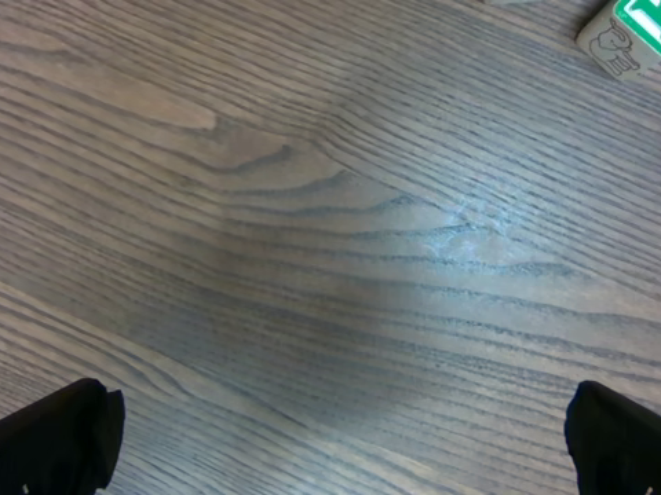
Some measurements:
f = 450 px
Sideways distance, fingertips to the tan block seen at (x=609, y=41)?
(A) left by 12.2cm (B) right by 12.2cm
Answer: (B) right by 12.2cm
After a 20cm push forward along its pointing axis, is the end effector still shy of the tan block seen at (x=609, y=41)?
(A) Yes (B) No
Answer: (B) No
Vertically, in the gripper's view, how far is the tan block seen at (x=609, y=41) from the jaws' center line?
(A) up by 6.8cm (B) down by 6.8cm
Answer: (A) up by 6.8cm
